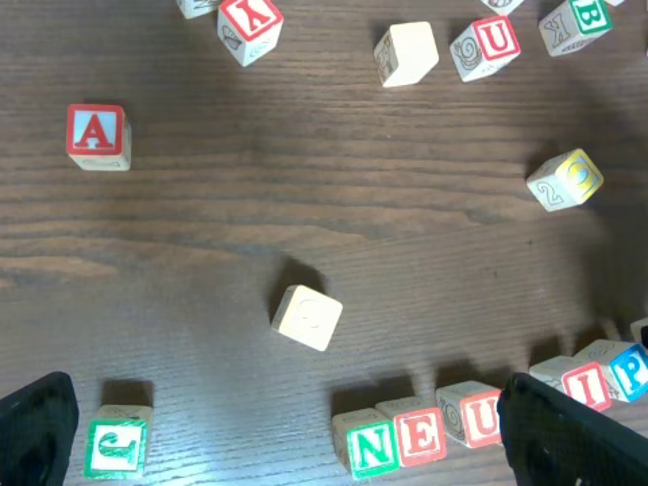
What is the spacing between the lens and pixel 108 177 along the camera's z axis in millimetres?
263

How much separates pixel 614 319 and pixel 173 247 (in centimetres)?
32.7

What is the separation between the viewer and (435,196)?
0.321 meters

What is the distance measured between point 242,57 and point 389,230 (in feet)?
0.498

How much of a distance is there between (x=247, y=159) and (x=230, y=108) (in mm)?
37

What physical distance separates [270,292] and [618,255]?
27.2cm

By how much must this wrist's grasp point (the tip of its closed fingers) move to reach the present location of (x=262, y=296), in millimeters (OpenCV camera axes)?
(-30, 0, 185)

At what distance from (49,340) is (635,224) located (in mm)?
428

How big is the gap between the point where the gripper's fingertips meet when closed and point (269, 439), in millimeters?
198

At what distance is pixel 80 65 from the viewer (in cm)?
26.6

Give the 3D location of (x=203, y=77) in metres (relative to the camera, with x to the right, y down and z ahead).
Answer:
(-0.081, -0.111, 0.286)

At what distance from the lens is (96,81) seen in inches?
10.53

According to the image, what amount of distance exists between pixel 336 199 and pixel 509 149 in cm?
14.3

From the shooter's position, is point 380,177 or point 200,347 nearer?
point 200,347

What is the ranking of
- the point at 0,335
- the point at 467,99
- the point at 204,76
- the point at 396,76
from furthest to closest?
the point at 467,99 > the point at 396,76 > the point at 204,76 > the point at 0,335

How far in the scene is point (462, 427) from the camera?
10.80 inches

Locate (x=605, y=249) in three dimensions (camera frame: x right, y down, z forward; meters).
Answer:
(0.214, 0.005, 0.354)

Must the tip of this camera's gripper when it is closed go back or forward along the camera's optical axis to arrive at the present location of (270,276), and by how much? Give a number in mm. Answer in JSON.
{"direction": "forward", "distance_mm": 188}

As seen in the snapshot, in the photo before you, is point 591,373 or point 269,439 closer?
point 269,439

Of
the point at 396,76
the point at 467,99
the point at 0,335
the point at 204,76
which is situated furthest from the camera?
the point at 467,99

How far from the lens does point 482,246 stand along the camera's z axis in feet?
1.070

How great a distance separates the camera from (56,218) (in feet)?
0.826

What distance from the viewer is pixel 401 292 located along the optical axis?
306 millimetres

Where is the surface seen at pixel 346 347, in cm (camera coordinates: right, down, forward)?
(1.4, 6.9, 29.0)

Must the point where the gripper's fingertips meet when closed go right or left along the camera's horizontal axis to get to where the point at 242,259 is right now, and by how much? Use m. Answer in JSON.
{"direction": "left", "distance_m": 0.043}

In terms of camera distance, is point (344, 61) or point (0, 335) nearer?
point (0, 335)

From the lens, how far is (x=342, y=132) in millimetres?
308
